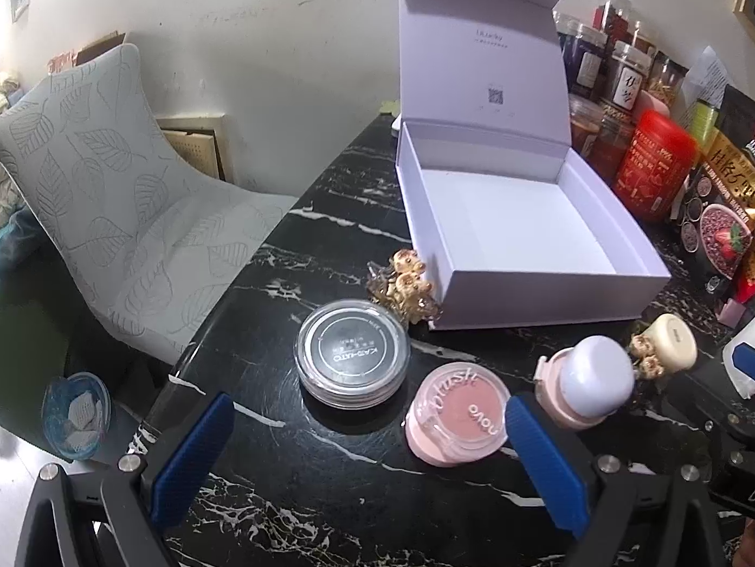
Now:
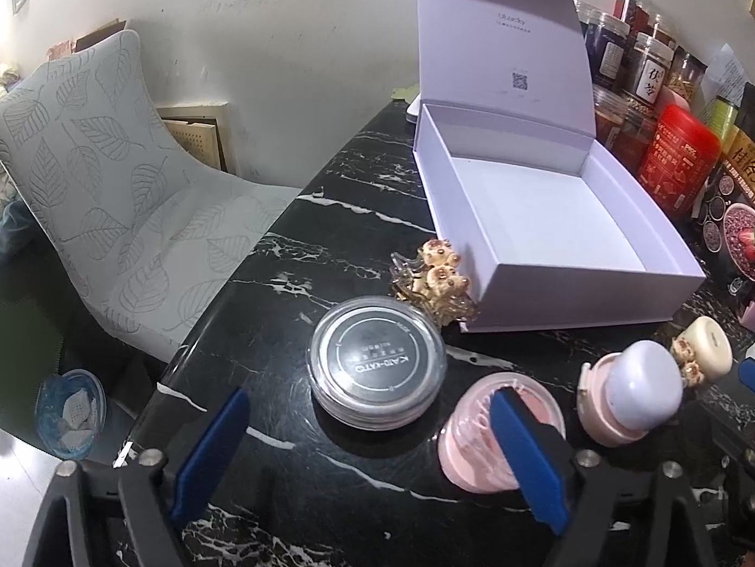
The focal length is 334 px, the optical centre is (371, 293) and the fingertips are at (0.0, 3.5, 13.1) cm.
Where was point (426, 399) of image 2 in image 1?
[391, 383]
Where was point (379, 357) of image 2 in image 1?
[353, 349]
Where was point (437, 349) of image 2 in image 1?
[402, 342]
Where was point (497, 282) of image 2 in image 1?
[455, 286]
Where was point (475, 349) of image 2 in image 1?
[442, 344]
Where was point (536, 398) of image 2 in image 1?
[489, 385]
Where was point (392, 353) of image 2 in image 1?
[364, 346]
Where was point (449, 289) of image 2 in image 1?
[414, 292]
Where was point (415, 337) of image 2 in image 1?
[384, 332]
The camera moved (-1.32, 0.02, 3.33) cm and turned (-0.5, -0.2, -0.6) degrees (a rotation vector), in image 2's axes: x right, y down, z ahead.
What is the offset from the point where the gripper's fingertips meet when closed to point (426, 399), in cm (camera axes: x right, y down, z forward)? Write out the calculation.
Match in image 1: (391, 383)
Lens distortion: small
Corrected for the turn = (391, 383) rotated by (0.5, 0.2, 0.6) degrees = (391, 380)
Disparity in x = 391 - 426 = -35 px
Pixels from centre = 391 - 371 = 20 px
Depth = (focal length * move right - pixels from centre * move ahead) / disparity = (334 * (-1.32) - 20 * 3.33) / (-35) = (-440.88 - 66.6) / (-35) = -507.48 / (-35) = 14.5 cm
Right of the camera: about 2.5 cm
Down from the camera: about 4.8 cm
From the fingertips = (right, down, depth) - fingertips = (2.5, 4.8, 14.5) - (0.0, 3.5, 13.1) = (2.5, 1.3, 1.4) cm
Between the fingers? maybe
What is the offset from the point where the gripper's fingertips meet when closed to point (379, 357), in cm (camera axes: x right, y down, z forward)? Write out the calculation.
Match in image 1: (353, 349)
Lens distortion: small
Corrected for the turn = (353, 349) rotated by (0.5, 0.2, 0.6) degrees = (354, 346)
Disparity in x = 354 - 379 = -25 px
Pixels from centre = 354 - 371 = -17 px
Depth = (focal length * move right - pixels from centre * move ahead) / disparity = (334 * (-1.32) - (-17) * 3.33) / (-25) = (-440.88 - (-56.61)) / (-25) = -384.27 / (-25) = 15.4 cm
Right of the camera = (x - centre x) * depth / focal length = (379 - 371) * 15.4 / 334 = 0.4 cm
Down from the camera = (y - centre y) * depth / focal length = (357 - 293) * 15.4 / 334 = 3.0 cm
From the fingertips = (right, down, depth) - fingertips = (0.4, 3.0, 15.4) - (0.0, 3.5, 13.1) = (0.4, -0.5, 2.3) cm
Between the fingers? no
